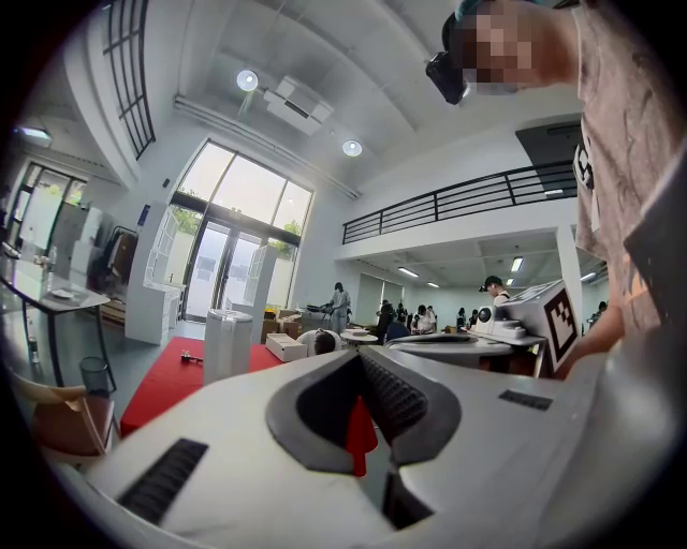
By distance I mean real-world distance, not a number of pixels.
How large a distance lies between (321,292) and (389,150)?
4.721 meters

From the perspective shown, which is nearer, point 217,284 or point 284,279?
point 217,284

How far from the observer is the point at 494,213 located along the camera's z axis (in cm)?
209.4

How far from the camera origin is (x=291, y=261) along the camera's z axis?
4326 mm

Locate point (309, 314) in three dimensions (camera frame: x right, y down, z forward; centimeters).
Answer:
(-99.0, 110.4, 394.8)

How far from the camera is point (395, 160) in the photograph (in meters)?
4.201

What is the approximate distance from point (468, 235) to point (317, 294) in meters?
3.842

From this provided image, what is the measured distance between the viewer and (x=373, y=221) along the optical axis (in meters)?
4.405

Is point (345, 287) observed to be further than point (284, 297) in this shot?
Yes

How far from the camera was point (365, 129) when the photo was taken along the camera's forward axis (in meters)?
3.574

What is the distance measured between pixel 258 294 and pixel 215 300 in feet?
4.777

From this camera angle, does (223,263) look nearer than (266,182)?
Yes

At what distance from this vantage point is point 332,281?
4.853m

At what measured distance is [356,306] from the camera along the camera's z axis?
5.551 m

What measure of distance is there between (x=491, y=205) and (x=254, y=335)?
4.928m

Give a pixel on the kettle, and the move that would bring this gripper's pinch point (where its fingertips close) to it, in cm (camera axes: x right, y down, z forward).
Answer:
(228, 344), offset (-29.3, 12.1, 20.1)

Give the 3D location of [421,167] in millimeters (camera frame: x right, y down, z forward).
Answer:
(1866, -2676, 3555)

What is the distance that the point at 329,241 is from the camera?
191.82 inches
